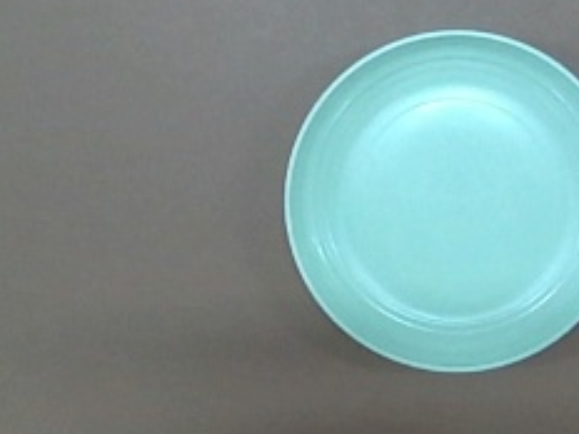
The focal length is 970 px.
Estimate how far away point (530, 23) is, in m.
0.568
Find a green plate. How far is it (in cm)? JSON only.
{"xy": [455, 178], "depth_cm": 57.1}
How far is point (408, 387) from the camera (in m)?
0.592
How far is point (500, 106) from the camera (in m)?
0.564
